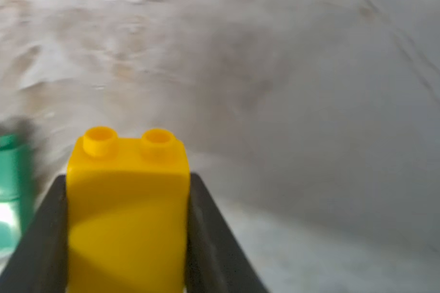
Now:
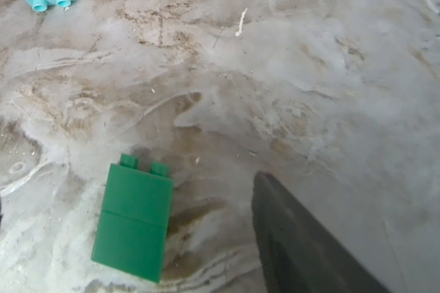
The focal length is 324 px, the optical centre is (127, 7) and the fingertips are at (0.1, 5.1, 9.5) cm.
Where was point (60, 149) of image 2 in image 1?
out of view
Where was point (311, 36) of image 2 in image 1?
out of view
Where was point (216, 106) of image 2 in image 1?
[56, 52]
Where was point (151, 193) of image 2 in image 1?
out of view
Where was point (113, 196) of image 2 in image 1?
out of view
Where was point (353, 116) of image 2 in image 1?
[188, 10]
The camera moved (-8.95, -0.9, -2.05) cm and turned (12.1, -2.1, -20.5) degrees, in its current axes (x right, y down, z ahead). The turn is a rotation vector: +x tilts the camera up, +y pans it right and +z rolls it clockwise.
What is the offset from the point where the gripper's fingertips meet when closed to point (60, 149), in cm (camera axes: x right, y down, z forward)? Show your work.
In image 1: out of view, so can't triangulate
Depth ≈ 18.1 cm
Right of the camera ≈ -3.7 cm
Down from the camera ≈ 7.4 cm
Offset = (right, down, depth) - fingertips = (-3.7, 7.4, 18.1) - (0.1, 5.1, 9.5) = (-3.8, 2.3, 8.6) cm
Would closing now pinch that exact spot? no
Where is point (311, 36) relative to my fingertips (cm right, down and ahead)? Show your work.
In image 1: out of view, so can't triangulate
Depth ≈ 18.3 cm
Right of the camera = (x - centre x) × depth / focal length = (311 - 127) × 18.3 / 324 = 10.4 cm
Down from the camera = (y - centre y) × depth / focal length = (36 - 7) × 18.3 / 324 = 1.6 cm
Offset = (right, down, depth) - fingertips = (10.4, 1.6, 18.3) - (0.1, 5.1, 9.5) = (10.3, -3.5, 8.8) cm
Would closing now pinch that exact spot? no
